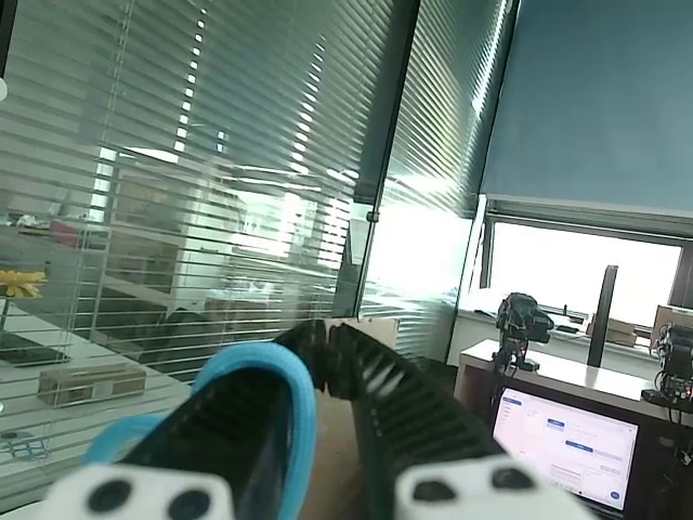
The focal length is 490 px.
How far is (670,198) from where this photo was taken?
2250 millimetres

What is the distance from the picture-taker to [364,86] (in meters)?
1.482

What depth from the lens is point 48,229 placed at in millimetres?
764

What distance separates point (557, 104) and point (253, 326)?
2.068m

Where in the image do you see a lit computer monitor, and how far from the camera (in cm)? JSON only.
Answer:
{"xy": [563, 449], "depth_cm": 143.9}

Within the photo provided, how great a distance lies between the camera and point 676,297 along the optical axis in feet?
7.592

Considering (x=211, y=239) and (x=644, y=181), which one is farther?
(x=644, y=181)

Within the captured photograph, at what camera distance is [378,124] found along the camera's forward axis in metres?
1.586

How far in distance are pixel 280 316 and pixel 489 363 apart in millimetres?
575

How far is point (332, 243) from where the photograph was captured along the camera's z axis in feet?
4.833

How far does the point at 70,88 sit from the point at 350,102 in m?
0.836

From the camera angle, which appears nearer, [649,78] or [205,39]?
[205,39]

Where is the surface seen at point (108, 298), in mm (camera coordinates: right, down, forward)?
(-446, 68, 882)

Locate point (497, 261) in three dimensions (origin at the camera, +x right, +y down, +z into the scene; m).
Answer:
(0.786, 0.006, 2.731)

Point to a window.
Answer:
(586, 271)

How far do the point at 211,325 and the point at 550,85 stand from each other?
2.232m

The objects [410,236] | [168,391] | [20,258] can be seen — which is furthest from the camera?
[410,236]

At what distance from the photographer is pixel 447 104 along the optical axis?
6.764 feet

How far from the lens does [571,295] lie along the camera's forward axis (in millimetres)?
2533
